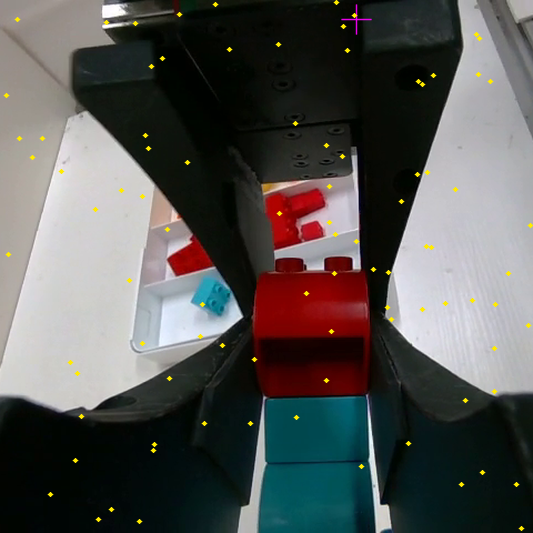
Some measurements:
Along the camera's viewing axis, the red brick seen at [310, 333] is 12 centimetres out.
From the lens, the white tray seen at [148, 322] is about 49 centimetres away.
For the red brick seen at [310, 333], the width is 3 centimetres.
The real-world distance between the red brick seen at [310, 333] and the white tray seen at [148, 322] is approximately 42 centimetres.
